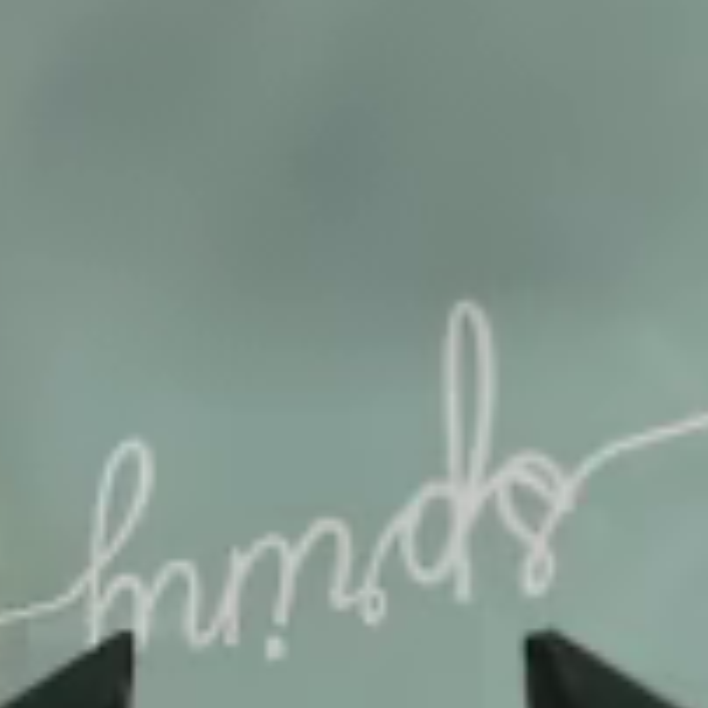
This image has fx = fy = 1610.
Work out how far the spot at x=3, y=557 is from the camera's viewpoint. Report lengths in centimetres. around 28.8 centimetres
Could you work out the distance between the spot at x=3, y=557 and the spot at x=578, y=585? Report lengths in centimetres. around 10.7 centimetres
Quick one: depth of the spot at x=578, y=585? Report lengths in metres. around 0.242 metres
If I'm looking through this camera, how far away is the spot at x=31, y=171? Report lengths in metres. around 0.267 metres
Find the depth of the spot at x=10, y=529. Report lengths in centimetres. around 28.6 centimetres
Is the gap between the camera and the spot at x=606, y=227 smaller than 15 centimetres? no
